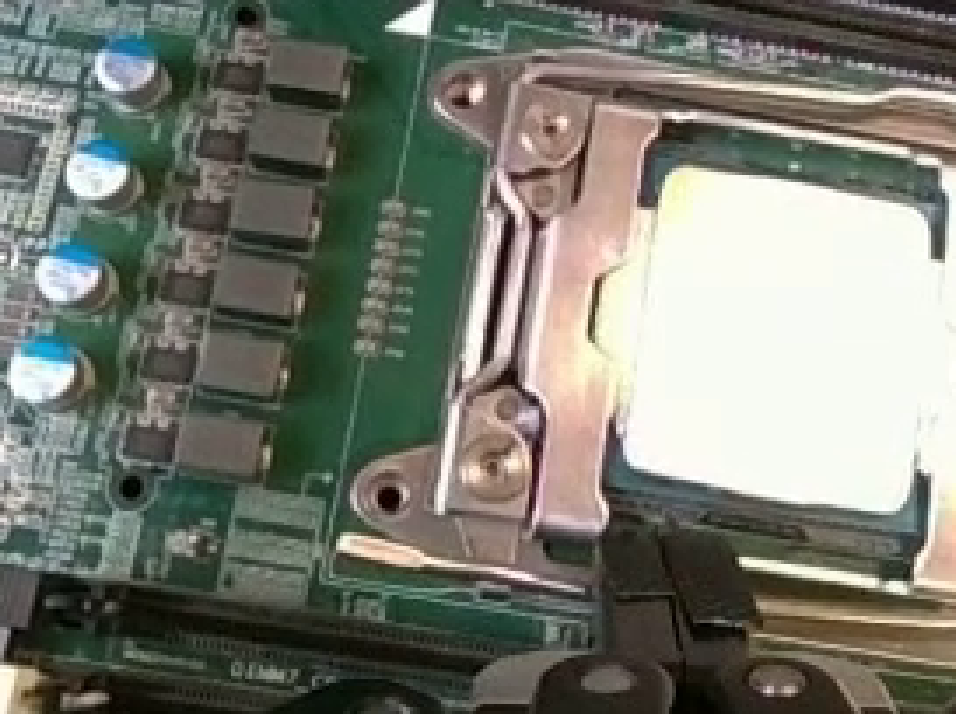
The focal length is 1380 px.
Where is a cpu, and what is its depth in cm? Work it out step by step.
Pixel: (786, 330)
Edges: (630, 310), (939, 371)
Span in the image = sqrt((939 - 630)^2 + (371 - 310)^2) = 315 px
Physical span ≈ 4.2 cm
Distance = focal length * physical span / span in the image = 1380 * 4.2 / 315 = 18.4 cm
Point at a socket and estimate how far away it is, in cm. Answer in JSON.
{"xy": [502, 351], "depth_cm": 17.9}
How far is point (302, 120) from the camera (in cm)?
18.4
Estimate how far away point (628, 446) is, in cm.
17.4
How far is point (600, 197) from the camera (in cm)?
18.4
